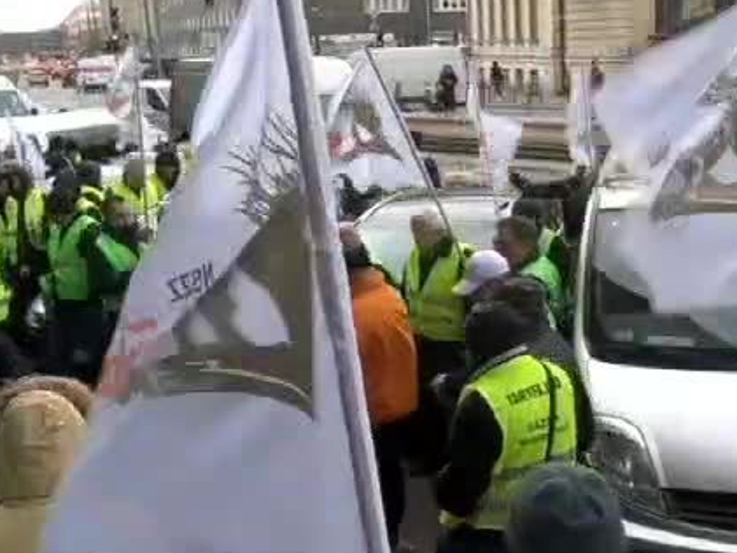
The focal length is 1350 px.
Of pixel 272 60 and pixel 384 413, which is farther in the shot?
pixel 384 413

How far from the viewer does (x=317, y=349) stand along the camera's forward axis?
2.27 metres

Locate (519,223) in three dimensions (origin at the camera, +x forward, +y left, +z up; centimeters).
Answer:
(777, -87, 30)

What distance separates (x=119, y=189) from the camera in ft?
37.4

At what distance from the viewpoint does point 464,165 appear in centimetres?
2461

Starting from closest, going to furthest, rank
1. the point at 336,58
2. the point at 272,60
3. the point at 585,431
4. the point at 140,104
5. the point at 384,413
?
the point at 272,60 → the point at 585,431 → the point at 384,413 → the point at 140,104 → the point at 336,58

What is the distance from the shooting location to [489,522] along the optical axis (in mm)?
4587

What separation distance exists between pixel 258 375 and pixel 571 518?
0.87 metres

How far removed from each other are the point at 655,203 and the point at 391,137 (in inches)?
167

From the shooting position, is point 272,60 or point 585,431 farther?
point 585,431

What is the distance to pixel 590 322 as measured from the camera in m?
6.46

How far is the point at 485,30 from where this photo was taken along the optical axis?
7235 cm

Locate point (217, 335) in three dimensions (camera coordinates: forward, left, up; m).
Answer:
(2.38, 0.26, -0.10)

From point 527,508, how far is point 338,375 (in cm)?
85

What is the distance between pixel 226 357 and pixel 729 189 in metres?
1.69

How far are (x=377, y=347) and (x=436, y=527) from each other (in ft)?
5.57

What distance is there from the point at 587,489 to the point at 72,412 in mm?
1375

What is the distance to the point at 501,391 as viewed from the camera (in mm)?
4583

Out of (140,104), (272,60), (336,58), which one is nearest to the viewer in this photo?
(272,60)

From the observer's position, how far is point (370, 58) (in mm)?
8084

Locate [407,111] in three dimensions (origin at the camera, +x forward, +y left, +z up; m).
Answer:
(40.02, -1.18, 4.80)

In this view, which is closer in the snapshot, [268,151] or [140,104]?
[268,151]

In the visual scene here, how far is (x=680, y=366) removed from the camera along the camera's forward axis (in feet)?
19.4
